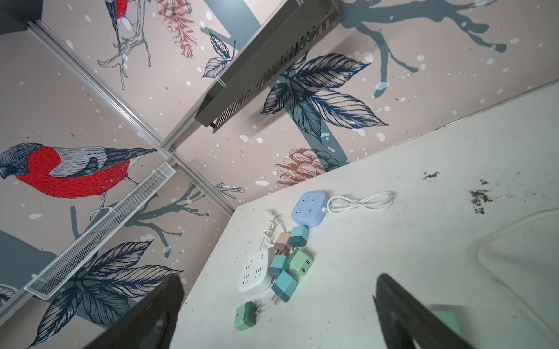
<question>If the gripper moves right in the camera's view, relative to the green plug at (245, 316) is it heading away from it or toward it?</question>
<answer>away from it</answer>
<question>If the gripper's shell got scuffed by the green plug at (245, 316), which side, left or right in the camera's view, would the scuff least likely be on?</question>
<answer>right</answer>
